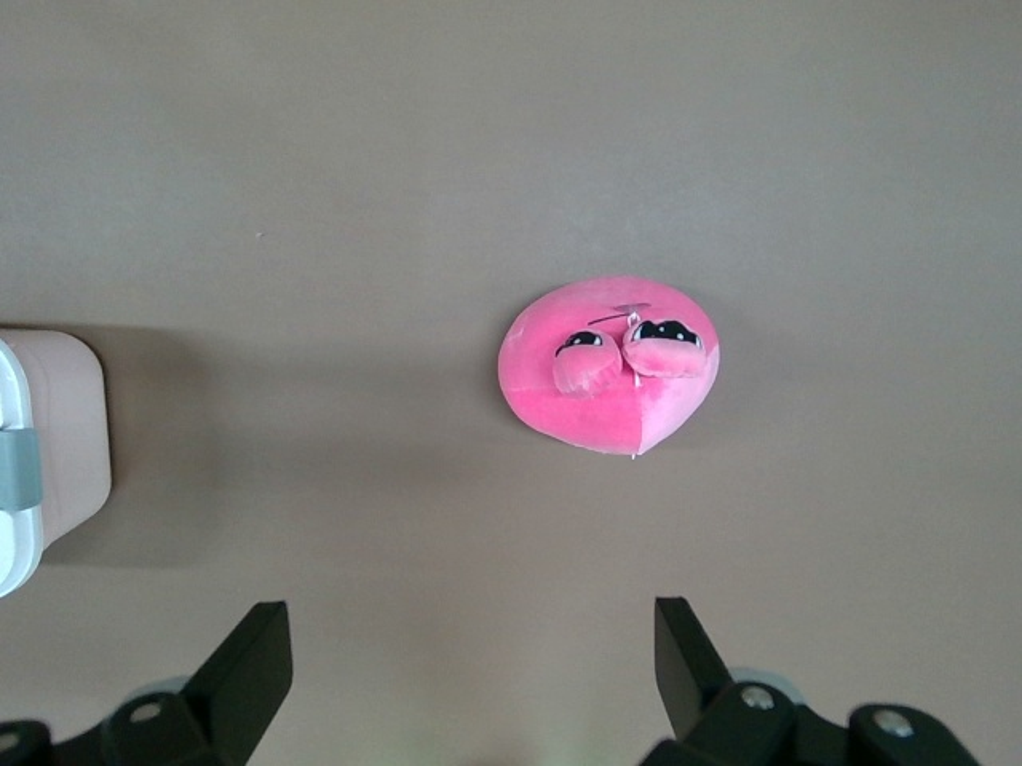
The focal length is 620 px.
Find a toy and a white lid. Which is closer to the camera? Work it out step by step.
Toy: pixel (609, 363), depth ≈ 42.3 cm
White lid: pixel (19, 525), depth ≈ 49.6 cm
Compare the depths: 42.3 < 49.6
Closer: toy
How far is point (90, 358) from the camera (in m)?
0.603
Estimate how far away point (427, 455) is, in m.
0.635
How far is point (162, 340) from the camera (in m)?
0.622
